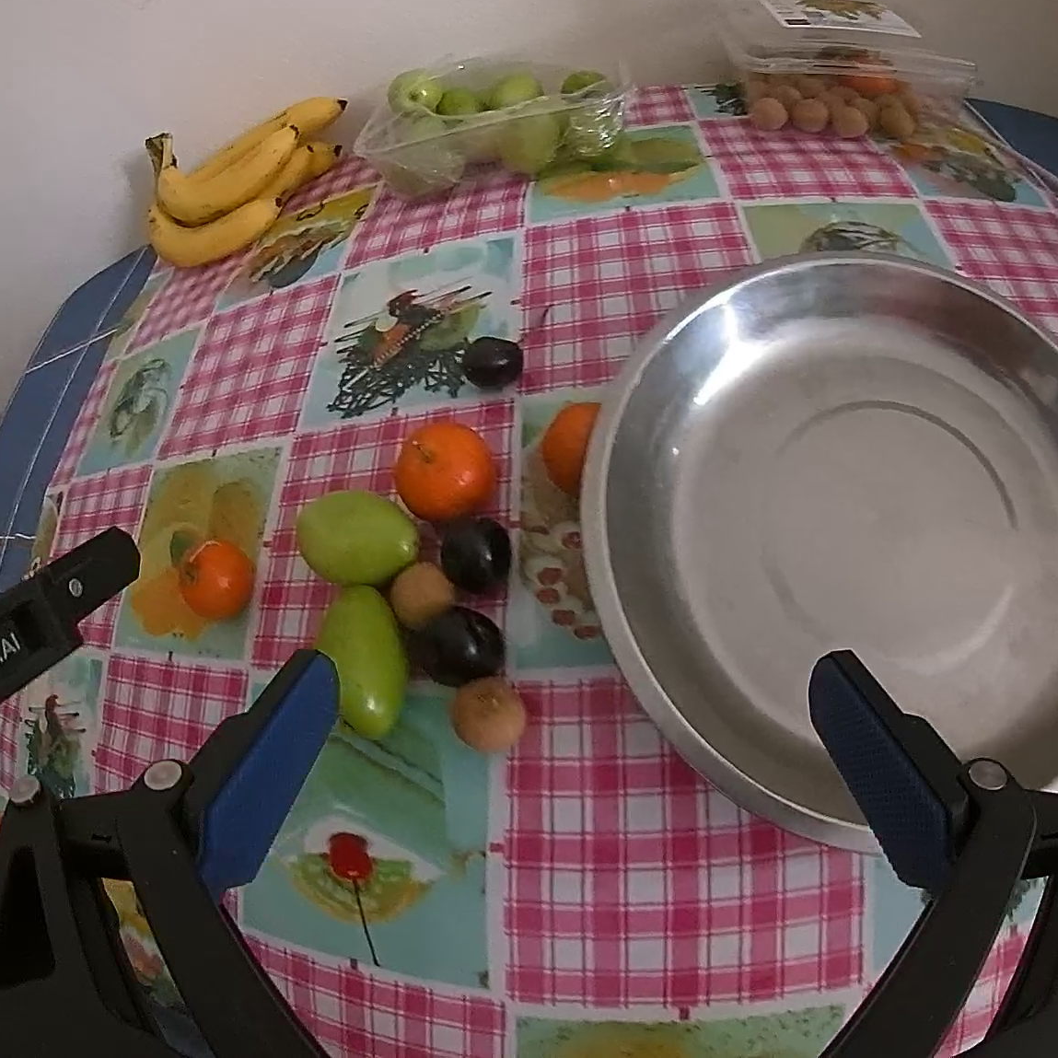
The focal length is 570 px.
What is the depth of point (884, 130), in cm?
30.3
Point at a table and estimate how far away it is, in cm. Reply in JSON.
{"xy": [664, 893], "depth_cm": 15.2}
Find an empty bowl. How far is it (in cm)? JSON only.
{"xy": [895, 537], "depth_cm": 19.3}
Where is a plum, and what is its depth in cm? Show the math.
Location: (464, 643)
Edges: (446, 609), (464, 685)
Apparent size = √((464 − 446)² + (685 − 609)²) = 78 px
True size ≈ 2.7 cm
Distance from the camera = focal length × true size / apparent size = 570 × 2.7 / 78 = 19.7 cm
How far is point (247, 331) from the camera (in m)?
0.333
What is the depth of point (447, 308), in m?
0.297
